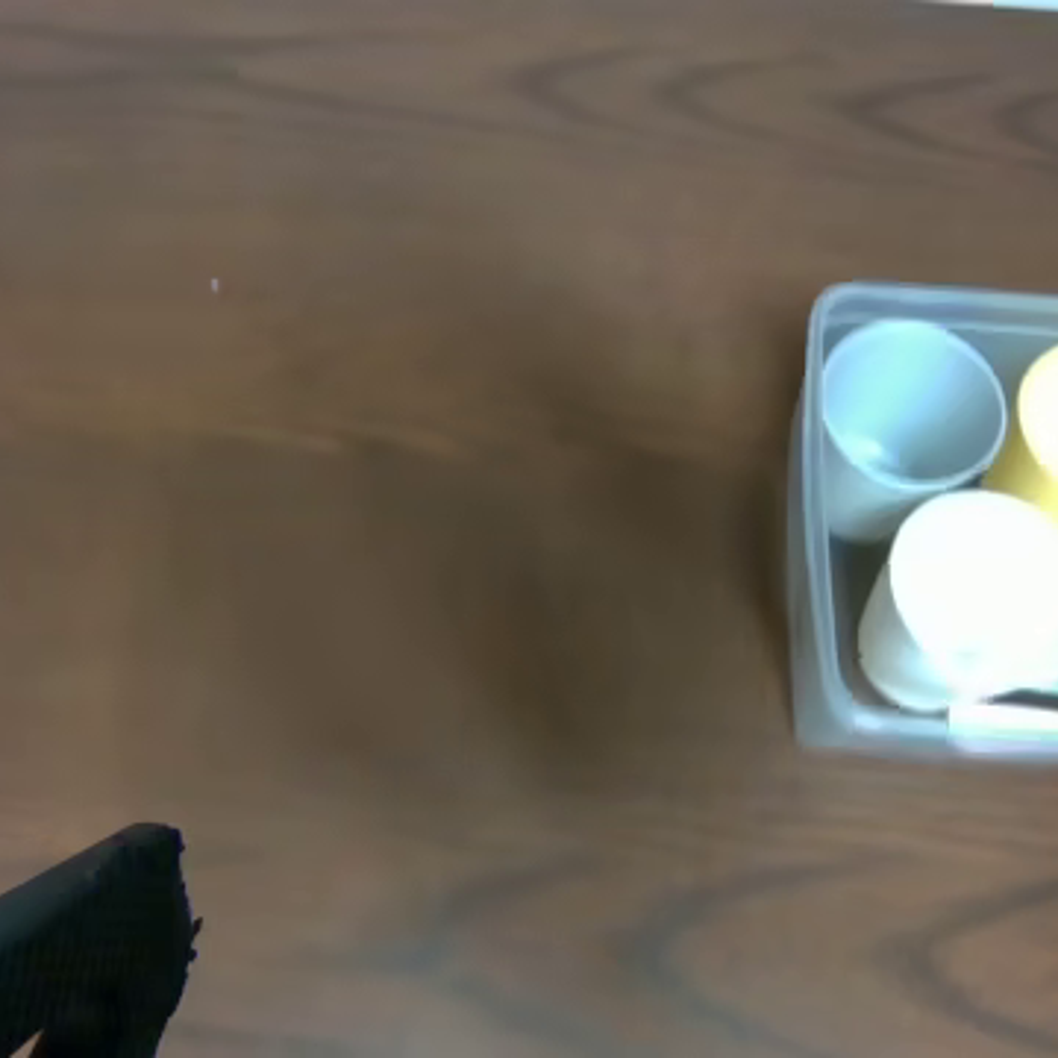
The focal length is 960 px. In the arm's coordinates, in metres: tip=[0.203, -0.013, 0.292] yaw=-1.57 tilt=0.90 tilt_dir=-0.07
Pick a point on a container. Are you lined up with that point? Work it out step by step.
Container: pixel (803, 559)
Where the gripper would land, going straight down: (549, 948)
Gap right in the image ≈ 0.093 m
Gap up in the image ≈ 0.140 m
Image right, in the arm's axes = (cos(yaw), sin(yaw)) = (cos(-1.57), sin(-1.57)) = (0.001, -1.000)
Image up, in the arm's axes = (-sin(yaw), cos(yaw)) = (1.000, 0.001)
Move = gap right · image right + gap up · image up = 0.093 · (0.001, -1.000) + 0.140 · (1.000, 0.001) = (0.140, -0.093) m
New position = tip + move = (0.203, -0.013) + (0.140, -0.093) = (0.343, -0.106) m
Distance to move = √(0.140² + (-0.093)²) = 0.168 m
Lined up (within 0.02 m)? 0.168 ≥ 0.02, so no
